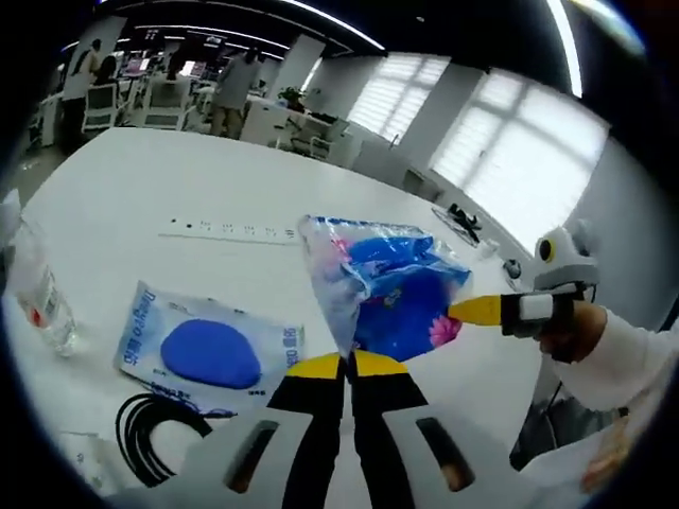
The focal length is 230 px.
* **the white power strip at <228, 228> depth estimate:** 1.2 feet
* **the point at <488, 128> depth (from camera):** 6.2 feet
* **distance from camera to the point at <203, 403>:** 0.5 feet
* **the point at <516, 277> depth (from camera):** 3.9 feet
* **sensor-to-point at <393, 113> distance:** 10.3 feet
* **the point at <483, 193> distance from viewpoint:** 6.6 feet
